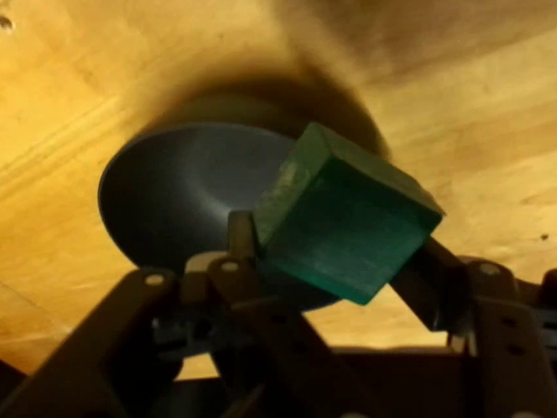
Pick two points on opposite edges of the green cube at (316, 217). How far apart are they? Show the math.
Real size: about 4.8 cm
Edges: (269, 188), (399, 270)
Size in the image = sqrt((399 - 269)^2 + (270 - 188)^2) = 154 px
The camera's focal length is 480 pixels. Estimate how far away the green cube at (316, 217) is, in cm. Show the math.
Distance from the camera = focal length * real size / size in the image = 480 * 4.8 / 154 = 15.0 cm
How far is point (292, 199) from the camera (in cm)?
14.1
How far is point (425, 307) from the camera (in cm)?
13.7
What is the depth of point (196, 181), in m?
0.348
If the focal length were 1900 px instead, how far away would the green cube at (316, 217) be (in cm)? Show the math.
Distance from the camera = focal length * real size / size in the image = 1900 * 4.8 / 154 = 59.2 cm
